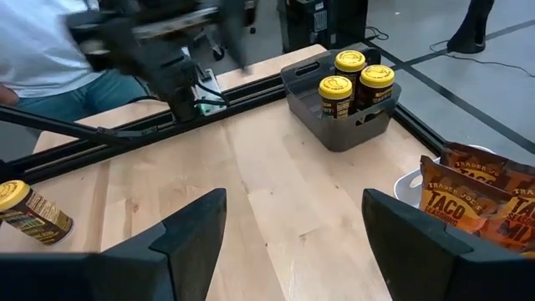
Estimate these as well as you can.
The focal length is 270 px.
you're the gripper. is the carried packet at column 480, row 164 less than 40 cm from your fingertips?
yes

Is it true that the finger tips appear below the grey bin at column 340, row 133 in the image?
yes

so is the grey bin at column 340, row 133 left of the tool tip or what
no

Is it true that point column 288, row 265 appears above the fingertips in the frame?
no

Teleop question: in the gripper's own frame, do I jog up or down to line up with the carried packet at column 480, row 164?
down

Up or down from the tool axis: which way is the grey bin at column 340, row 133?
down

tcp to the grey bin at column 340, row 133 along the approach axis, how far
approximately 31.9 cm

